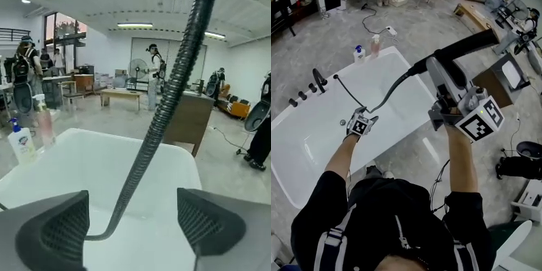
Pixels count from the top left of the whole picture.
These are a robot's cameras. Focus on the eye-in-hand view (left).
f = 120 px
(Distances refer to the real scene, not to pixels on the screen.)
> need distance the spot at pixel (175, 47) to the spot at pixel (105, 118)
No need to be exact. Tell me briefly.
Approximately 16ft.
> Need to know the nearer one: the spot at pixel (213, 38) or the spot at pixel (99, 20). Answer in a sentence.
That's the spot at pixel (99, 20).
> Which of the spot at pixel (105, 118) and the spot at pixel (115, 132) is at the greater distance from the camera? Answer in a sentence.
It would be the spot at pixel (105, 118).
